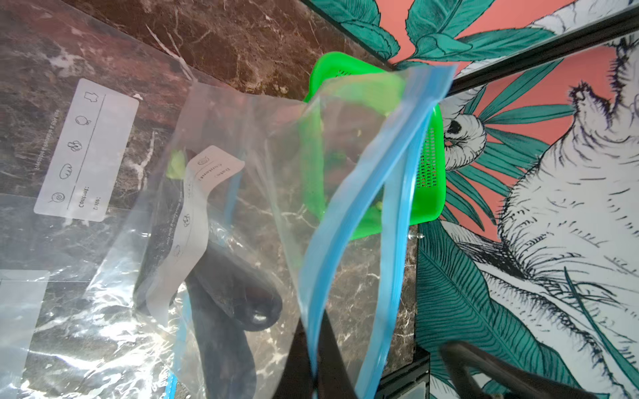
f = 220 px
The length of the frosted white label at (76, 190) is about 0.139 m.
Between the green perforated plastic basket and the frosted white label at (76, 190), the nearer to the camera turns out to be the frosted white label.
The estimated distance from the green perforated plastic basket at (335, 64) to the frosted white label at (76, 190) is 0.351 m.
